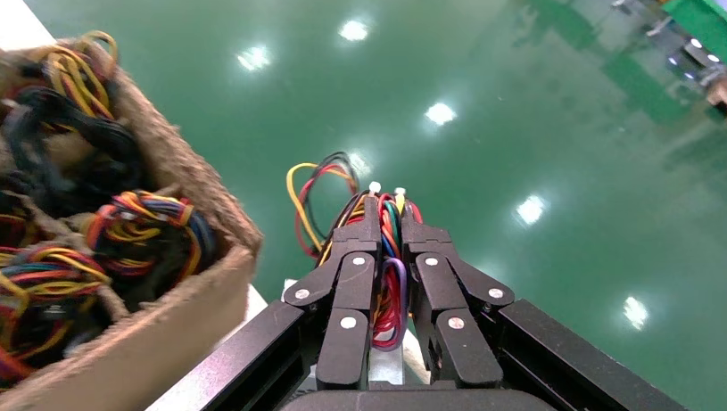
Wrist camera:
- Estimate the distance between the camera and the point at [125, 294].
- Depth: 33.5 cm.
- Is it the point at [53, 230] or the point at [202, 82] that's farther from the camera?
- The point at [202, 82] is the more distant one.
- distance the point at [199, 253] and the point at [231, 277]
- 3.3 cm or so.
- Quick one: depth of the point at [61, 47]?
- 32.2 cm.
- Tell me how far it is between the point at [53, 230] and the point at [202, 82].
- 48.0 cm
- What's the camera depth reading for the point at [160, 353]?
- 29.8 cm.
